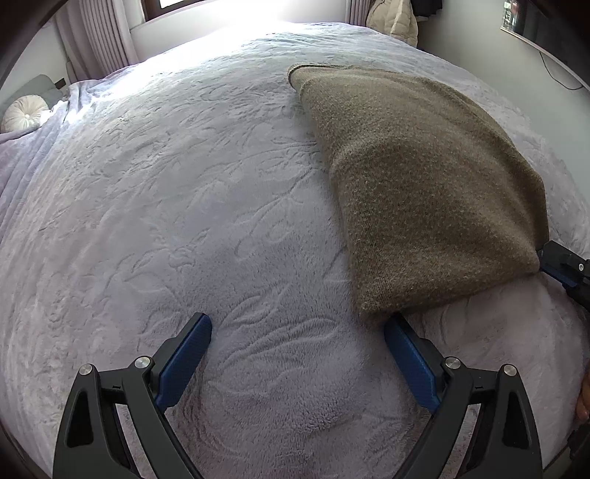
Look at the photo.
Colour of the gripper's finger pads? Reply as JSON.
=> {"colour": "blue"}
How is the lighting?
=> Bright daylight from the back
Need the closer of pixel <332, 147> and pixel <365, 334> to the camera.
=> pixel <365, 334>
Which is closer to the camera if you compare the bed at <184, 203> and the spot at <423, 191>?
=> the spot at <423, 191>
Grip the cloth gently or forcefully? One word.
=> Gently
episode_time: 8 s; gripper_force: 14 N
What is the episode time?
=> 8 s
